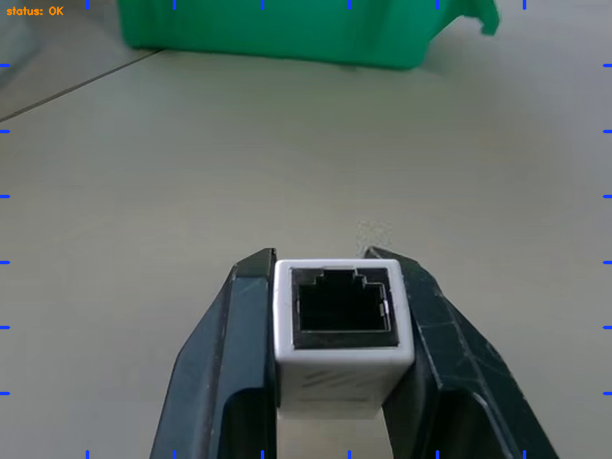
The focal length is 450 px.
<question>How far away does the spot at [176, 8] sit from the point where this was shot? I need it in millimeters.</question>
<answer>approx. 183 millimeters</answer>
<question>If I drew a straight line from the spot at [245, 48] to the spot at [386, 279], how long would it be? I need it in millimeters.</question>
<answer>approx. 160 millimeters</answer>
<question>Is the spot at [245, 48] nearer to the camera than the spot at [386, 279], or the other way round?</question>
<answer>the spot at [386, 279]</answer>
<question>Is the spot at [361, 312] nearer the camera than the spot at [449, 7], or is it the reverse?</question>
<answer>the spot at [361, 312]</answer>
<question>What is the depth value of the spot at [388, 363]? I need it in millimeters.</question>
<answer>approx. 65 millimeters</answer>
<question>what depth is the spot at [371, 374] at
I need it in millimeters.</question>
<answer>approx. 67 millimeters</answer>
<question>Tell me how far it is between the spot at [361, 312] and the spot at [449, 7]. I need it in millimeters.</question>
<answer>approx. 182 millimeters</answer>
